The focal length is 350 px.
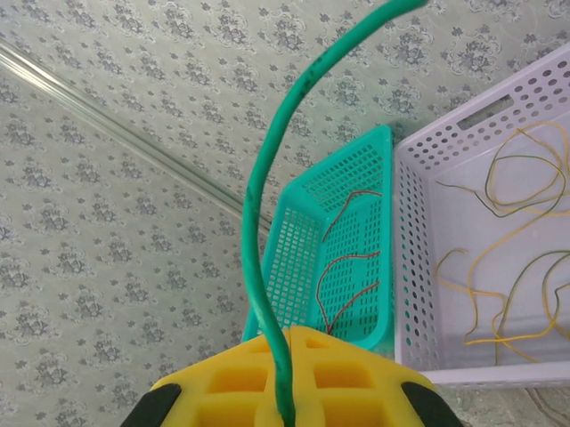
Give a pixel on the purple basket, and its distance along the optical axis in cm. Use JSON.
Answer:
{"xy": [413, 267], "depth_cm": 41.9}

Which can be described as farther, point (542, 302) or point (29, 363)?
point (29, 363)

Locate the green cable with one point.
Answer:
[258, 204]

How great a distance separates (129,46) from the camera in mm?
590

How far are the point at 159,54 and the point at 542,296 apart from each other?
25.09 inches

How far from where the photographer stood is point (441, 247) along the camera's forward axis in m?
0.462

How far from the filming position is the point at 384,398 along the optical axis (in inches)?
2.31

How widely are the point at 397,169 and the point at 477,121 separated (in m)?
0.119

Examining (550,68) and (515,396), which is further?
(550,68)

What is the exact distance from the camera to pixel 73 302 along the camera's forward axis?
61.9 cm

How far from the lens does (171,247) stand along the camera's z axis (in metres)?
0.766

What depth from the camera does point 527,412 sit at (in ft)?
1.005

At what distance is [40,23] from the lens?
59.5 centimetres

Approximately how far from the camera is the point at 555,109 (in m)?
0.423

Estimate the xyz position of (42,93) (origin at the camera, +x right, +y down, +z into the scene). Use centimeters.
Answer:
(-48.8, -24.1, 68.9)

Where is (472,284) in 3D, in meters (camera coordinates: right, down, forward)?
(0.217, 0.082, 0.403)

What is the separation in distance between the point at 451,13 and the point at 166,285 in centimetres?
68.2

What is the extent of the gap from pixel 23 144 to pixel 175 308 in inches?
16.85

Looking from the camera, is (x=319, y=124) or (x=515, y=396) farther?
(x=319, y=124)

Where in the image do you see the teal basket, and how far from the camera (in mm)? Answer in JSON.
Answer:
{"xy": [307, 239], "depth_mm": 666}
